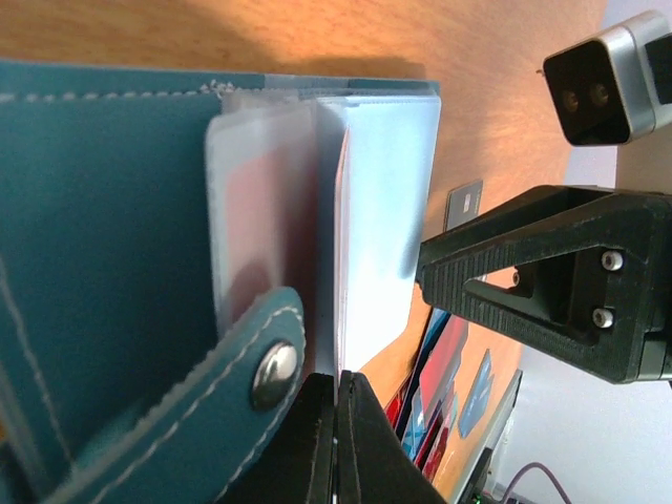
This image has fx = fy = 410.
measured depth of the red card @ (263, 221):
0.087 m
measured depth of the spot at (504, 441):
0.751 m
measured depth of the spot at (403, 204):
0.144 m
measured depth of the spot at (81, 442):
0.067 m
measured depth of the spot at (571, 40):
0.394 m
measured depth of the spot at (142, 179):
0.069 m
